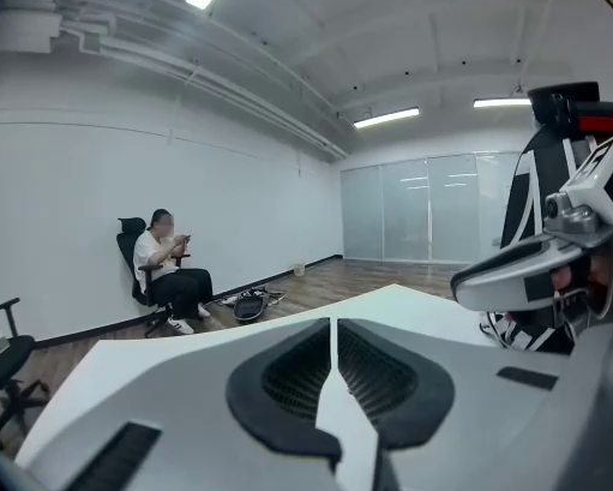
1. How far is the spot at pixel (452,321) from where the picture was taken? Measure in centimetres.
33.3cm.
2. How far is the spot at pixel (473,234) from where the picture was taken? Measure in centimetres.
278.7cm.
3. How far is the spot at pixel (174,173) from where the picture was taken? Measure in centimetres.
185.7cm.
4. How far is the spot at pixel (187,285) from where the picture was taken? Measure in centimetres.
148.6cm.
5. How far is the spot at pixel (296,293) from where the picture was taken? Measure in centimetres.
267.9cm.
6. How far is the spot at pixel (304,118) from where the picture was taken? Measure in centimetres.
330.5cm.
